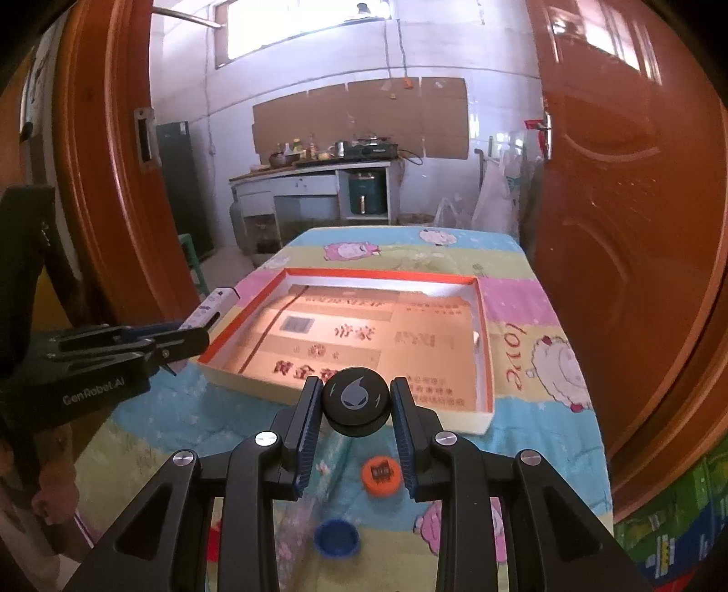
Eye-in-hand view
From where the picture was taken, pixel [443, 466] is about 66 millimeters away.
The difference in camera distance, pixel [295, 79] minus pixel [277, 267], is 1153 millimeters.
From the lens, the black round cap seen at [357, 400] is about 112 millimeters away.
When pixel [130, 367] and pixel [235, 162] are compared by camera distance, the farther is pixel [235, 162].
Pixel [199, 224] appears at a camera distance of 2475 millimeters.
